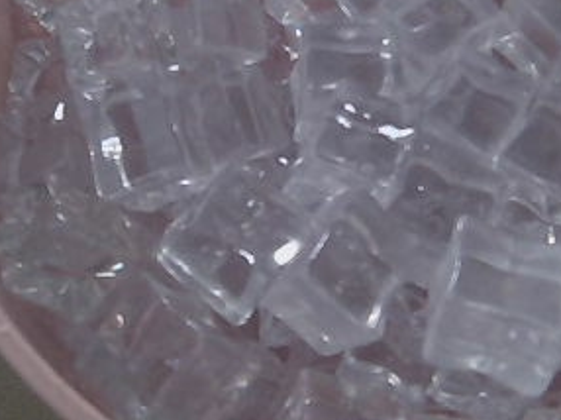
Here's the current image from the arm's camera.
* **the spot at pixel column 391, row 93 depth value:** 0.199 m
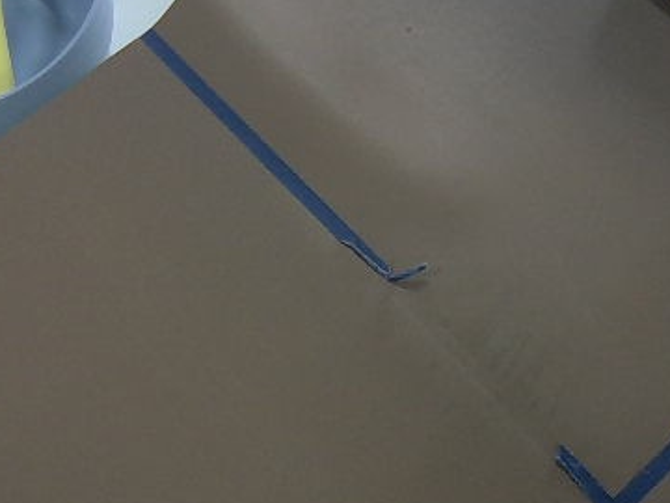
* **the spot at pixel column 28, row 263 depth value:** 0.505 m
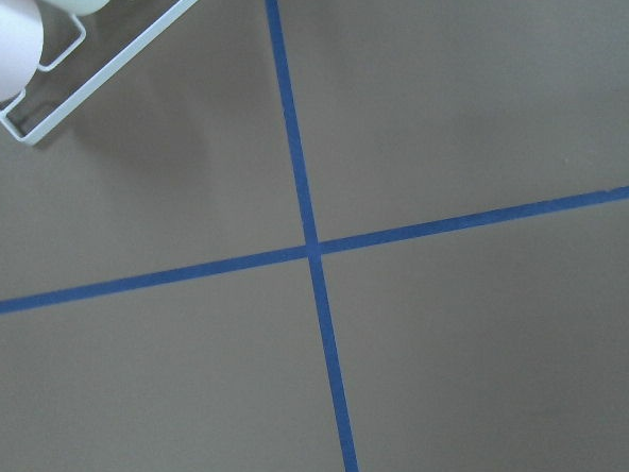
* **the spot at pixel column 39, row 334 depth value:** 0.383 m
